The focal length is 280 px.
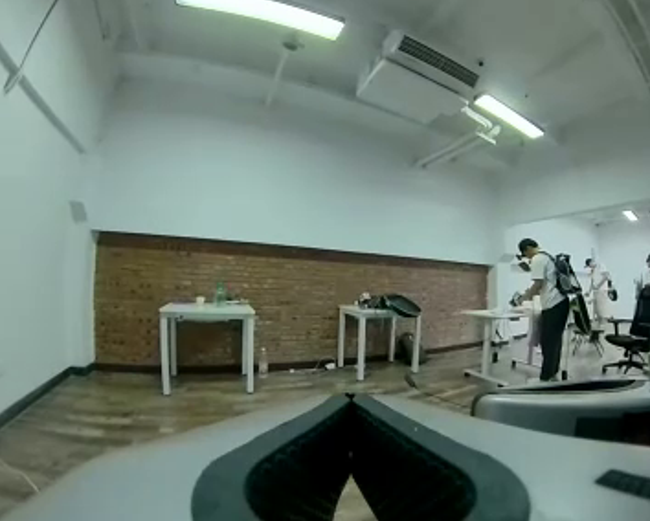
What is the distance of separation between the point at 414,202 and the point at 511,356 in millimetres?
2776

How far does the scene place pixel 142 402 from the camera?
77.84 inches

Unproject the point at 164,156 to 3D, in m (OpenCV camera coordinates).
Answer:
(-1.724, -1.099, 2.684)

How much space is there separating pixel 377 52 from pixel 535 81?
79.79 inches

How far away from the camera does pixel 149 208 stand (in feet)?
8.57

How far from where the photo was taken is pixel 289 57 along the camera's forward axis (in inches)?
103.00

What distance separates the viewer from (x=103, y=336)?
8.174 ft

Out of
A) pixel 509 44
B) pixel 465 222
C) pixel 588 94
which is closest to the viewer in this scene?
pixel 509 44

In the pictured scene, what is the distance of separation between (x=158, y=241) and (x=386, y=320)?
9.677ft

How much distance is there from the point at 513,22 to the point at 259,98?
290.7 centimetres

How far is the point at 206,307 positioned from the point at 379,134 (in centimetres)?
313.6

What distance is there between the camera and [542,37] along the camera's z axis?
1.89 m

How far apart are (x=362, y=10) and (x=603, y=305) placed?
235.93 inches

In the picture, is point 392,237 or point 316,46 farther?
point 392,237

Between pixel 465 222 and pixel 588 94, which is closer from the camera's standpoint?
pixel 588 94

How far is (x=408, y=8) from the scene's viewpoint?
195.6 centimetres

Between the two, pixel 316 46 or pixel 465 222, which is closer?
pixel 316 46

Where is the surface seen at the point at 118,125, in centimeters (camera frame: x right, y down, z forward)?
(-225.2, -144.6, 249.6)

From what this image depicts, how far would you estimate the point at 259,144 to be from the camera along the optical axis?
3085mm

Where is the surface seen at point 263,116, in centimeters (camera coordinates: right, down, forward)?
(-75.9, -173.0, 311.5)

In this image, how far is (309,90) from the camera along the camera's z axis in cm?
295.2

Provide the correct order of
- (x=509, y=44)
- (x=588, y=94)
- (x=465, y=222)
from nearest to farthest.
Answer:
(x=509, y=44) < (x=588, y=94) < (x=465, y=222)

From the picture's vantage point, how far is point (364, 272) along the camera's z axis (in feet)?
11.88
